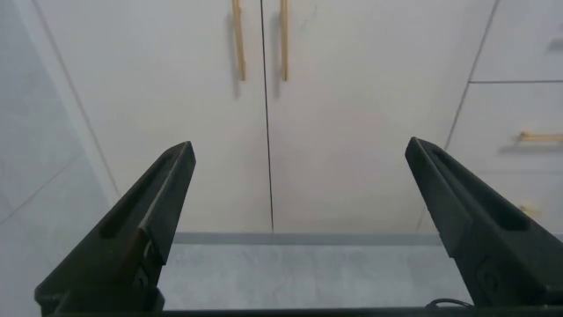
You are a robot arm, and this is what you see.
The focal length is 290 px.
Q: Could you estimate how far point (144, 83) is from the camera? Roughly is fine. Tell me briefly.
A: The photo places point (144, 83) at a depth of 579 mm.
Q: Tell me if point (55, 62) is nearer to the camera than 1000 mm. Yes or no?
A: Yes
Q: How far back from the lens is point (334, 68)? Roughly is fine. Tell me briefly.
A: Point (334, 68) lies at roughly 558 mm from the camera.
